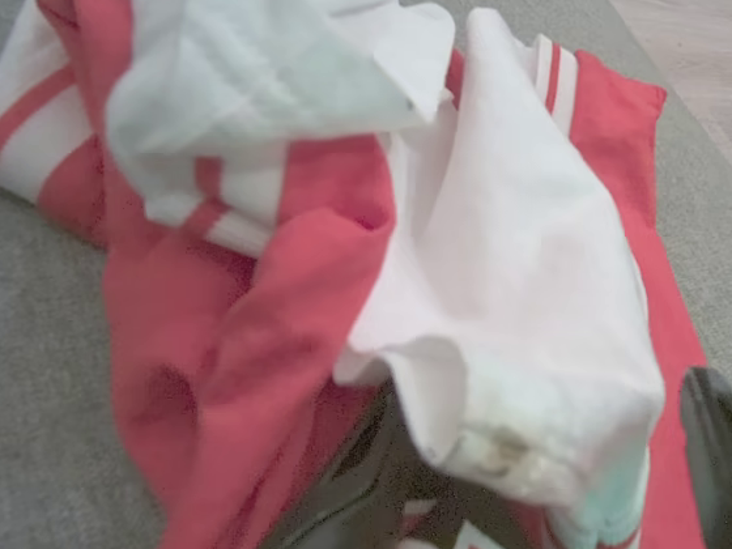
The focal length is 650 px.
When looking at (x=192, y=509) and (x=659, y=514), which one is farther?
(x=659, y=514)

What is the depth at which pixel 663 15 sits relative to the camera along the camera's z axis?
3.973 ft

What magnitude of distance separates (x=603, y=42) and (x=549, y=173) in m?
0.198

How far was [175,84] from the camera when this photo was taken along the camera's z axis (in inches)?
4.01

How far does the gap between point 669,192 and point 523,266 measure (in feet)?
0.496

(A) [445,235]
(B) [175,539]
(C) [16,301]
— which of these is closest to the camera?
(B) [175,539]

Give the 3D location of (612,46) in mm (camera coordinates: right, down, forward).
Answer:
(112, -106, 291)

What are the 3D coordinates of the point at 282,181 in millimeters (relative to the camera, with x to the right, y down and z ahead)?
(-12, -14, 104)

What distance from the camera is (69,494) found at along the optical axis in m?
0.118

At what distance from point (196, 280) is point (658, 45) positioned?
1.231 m

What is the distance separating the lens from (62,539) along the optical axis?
0.114 metres

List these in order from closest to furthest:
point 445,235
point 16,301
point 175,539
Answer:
point 175,539
point 445,235
point 16,301

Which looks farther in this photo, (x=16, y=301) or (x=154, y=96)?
(x=16, y=301)

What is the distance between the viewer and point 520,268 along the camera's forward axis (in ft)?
0.357

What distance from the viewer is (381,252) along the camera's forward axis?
0.102 m

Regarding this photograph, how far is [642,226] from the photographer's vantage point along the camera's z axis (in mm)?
184

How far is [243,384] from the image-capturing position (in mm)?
100

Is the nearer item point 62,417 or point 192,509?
point 192,509

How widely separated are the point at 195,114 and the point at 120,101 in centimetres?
1.1

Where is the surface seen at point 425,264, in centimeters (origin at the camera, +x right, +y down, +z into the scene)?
(1.0, -0.2, 11.1)

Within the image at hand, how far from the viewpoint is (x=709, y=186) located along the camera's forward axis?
248mm

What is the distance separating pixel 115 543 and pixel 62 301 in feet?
0.157
